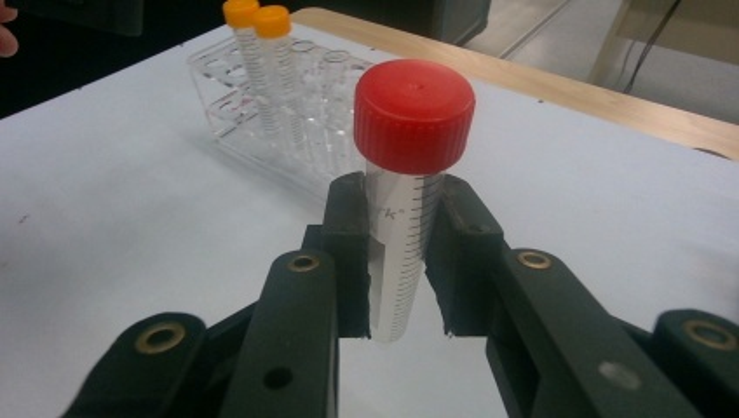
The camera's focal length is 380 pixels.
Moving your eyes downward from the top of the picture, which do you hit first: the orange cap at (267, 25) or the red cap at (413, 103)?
the orange cap
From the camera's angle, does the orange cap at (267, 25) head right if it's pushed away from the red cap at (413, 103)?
no
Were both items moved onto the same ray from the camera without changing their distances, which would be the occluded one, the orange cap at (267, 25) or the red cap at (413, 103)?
the orange cap
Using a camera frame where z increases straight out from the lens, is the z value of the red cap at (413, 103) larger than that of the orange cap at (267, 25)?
no
